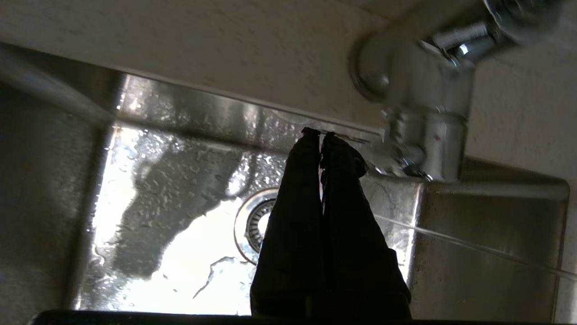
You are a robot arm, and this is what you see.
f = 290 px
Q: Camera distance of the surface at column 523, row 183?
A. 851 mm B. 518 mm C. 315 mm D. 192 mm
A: C.
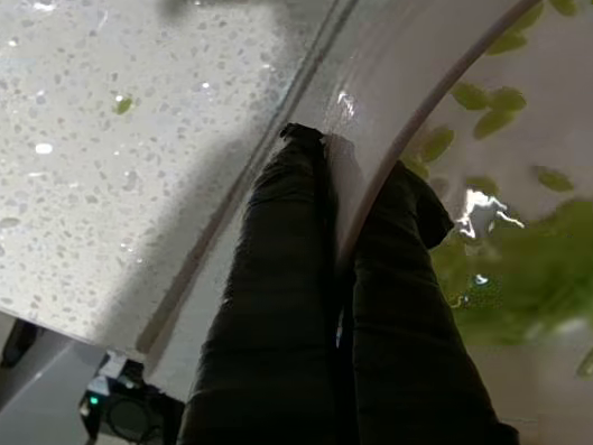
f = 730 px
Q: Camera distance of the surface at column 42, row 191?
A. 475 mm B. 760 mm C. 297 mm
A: C.
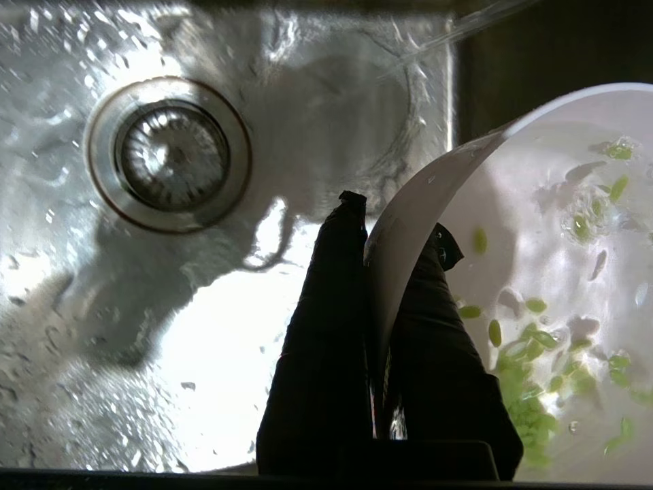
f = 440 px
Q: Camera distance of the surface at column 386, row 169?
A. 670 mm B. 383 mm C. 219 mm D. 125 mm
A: B.
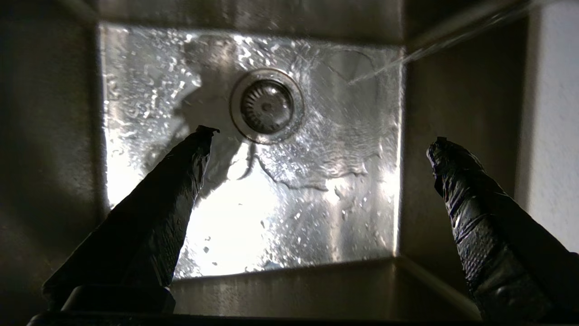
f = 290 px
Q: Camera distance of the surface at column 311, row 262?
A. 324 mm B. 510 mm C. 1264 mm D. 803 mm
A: B.
